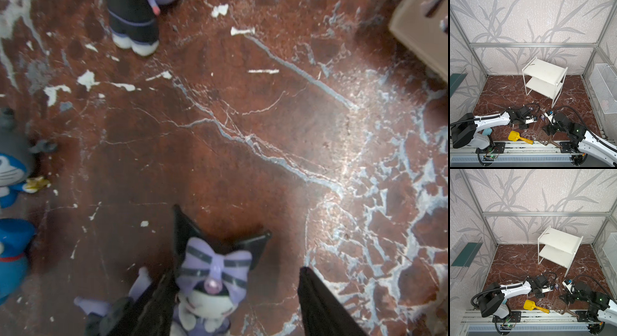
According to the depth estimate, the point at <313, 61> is 10.0 centimeters from the camera.
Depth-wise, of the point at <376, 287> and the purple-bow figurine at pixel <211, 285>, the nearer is the purple-bow figurine at pixel <211, 285>.
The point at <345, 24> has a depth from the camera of 9.5 centimeters.
